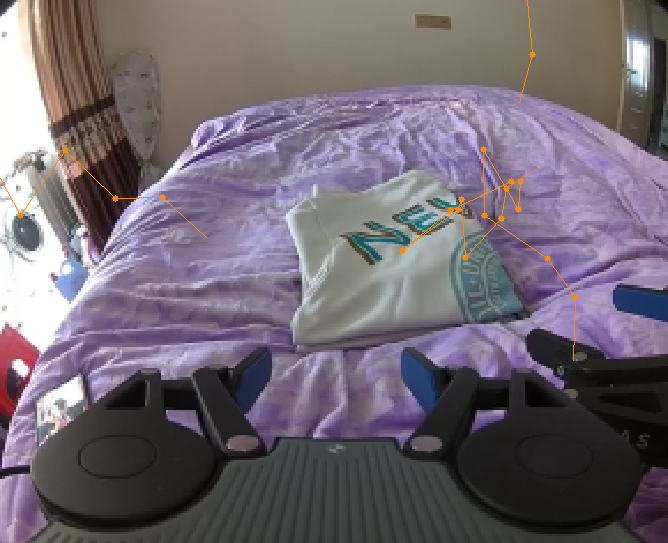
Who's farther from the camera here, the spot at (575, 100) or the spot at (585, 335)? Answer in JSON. {"estimate": "spot at (575, 100)"}
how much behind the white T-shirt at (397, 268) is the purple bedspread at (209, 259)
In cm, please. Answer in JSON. {"estimate_cm": 8.2}
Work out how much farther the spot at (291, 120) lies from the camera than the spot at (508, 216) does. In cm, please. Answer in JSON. {"estimate_cm": 40.1}
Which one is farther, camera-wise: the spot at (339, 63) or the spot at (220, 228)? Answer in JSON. {"estimate": "spot at (339, 63)"}
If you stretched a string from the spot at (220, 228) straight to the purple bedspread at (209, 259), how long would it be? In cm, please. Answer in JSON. {"estimate_cm": 9.7}
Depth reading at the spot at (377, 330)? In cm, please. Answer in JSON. {"estimate_cm": 27.6}
